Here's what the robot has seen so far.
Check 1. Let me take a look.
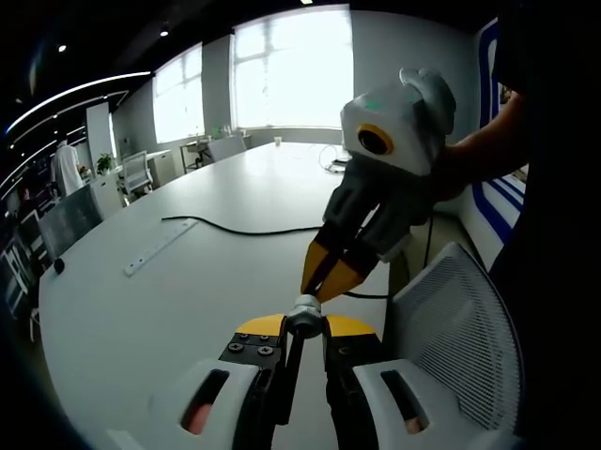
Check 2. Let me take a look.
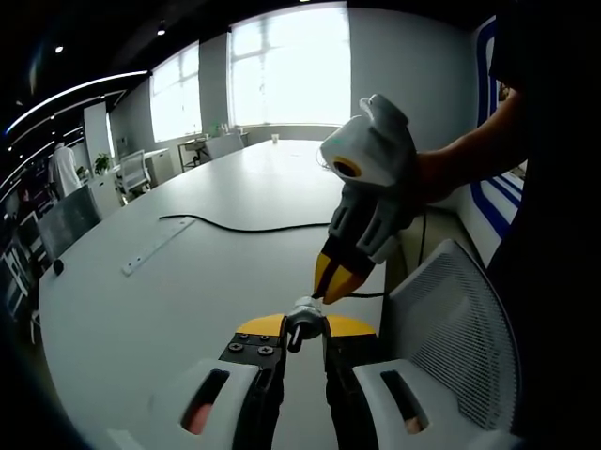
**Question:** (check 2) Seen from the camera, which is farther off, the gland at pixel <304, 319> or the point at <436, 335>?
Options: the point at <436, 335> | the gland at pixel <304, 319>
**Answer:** the point at <436, 335>

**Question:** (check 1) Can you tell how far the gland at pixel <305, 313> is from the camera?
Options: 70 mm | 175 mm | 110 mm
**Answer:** 110 mm

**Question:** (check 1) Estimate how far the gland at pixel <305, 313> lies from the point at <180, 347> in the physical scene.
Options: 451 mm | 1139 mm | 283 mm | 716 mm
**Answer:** 283 mm

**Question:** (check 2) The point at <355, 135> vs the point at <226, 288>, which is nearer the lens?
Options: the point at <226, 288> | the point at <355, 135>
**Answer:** the point at <355, 135>

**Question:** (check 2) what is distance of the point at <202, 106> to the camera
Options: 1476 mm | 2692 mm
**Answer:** 2692 mm

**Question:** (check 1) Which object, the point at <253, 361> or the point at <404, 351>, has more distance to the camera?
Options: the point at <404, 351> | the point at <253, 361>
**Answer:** the point at <404, 351>

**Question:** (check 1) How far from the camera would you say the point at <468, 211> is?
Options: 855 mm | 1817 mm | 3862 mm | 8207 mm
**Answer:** 1817 mm

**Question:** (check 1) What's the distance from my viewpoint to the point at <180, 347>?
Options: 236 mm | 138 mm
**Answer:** 236 mm

